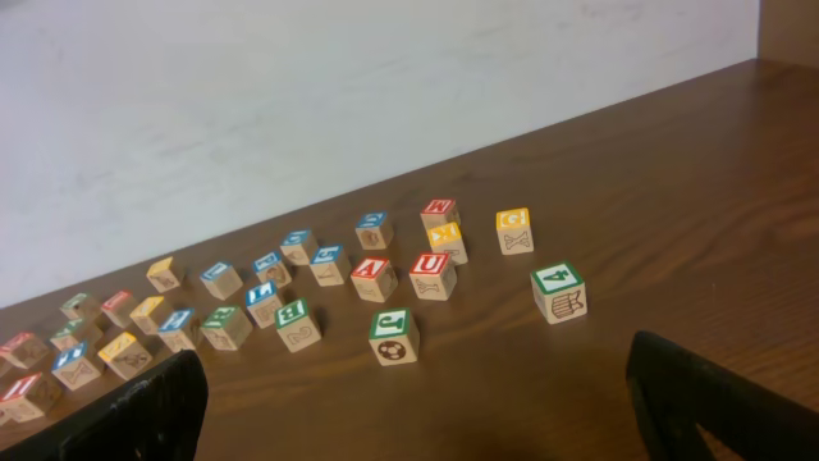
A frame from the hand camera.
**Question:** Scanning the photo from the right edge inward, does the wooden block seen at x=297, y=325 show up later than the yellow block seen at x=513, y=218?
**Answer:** yes

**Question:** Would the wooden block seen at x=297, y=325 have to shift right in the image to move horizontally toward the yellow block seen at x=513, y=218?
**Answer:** yes

